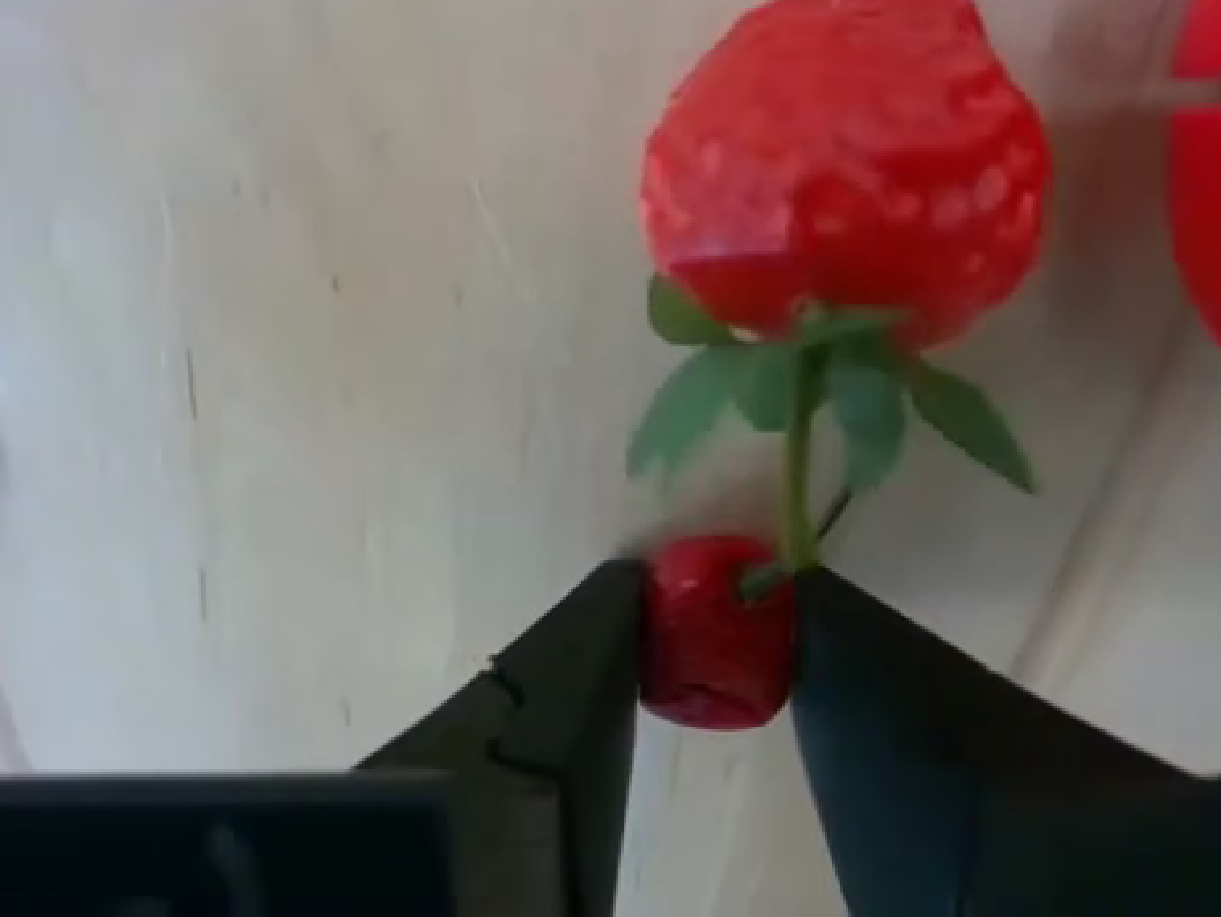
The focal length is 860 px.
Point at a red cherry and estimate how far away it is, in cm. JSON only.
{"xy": [717, 638], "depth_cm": 9.7}
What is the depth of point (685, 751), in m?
0.13
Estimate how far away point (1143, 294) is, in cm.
9.0
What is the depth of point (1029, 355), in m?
0.09
